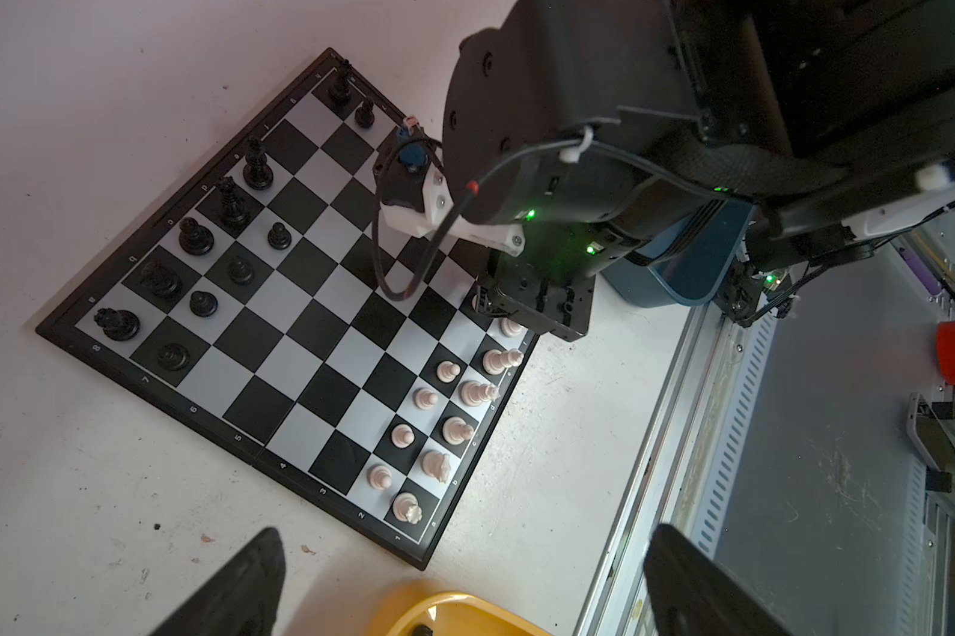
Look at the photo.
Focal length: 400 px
Q1. Which side of the photo is the black-and-silver checked chessboard at pixel (313,358) not on, left or right?
A. right B. left
A1. A

Q2. Because of the black-and-silver checked chessboard at pixel (313,358), which side of the frame is the risky lane, right or left?
A. left B. right
A2. A

